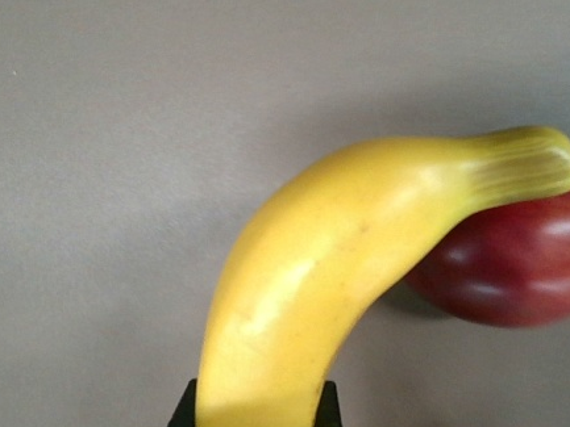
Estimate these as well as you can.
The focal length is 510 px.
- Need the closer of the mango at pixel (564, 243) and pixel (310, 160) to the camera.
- The nearer one is the mango at pixel (564, 243).
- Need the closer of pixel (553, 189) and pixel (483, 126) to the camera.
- The nearer one is pixel (553, 189).
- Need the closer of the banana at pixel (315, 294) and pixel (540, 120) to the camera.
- The nearer one is the banana at pixel (315, 294).
